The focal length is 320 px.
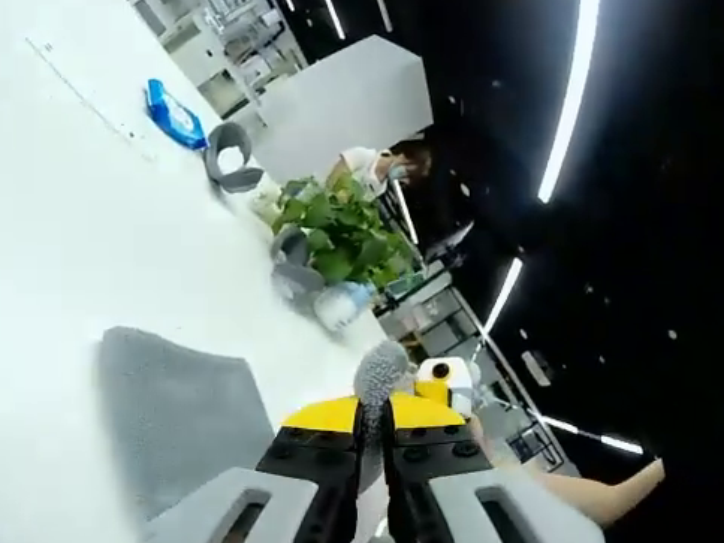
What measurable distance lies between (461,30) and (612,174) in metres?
1.957

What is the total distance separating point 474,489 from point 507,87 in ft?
10.432

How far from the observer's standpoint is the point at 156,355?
22.1 centimetres

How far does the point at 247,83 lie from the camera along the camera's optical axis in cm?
283.7

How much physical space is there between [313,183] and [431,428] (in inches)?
31.45

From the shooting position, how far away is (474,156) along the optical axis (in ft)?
11.828

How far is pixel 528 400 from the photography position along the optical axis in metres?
5.224

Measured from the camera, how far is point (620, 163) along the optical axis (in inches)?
67.58

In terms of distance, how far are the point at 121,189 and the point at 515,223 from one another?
4.096 metres

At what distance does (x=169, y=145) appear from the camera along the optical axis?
1.490 ft

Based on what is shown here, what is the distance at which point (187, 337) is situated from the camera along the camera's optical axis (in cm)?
28.0

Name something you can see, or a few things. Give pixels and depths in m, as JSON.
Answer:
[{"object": "blue packet", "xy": [175, 114], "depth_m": 0.477}]

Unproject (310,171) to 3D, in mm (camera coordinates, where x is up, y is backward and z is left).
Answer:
(1099, -3357, 583)

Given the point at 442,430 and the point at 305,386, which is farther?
the point at 305,386

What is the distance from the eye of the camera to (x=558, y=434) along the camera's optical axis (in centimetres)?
460.3

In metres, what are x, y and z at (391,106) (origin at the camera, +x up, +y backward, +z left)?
(1.926, -3.354, -0.321)

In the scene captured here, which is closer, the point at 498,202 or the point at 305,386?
the point at 305,386

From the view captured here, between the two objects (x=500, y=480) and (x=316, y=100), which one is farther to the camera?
(x=316, y=100)
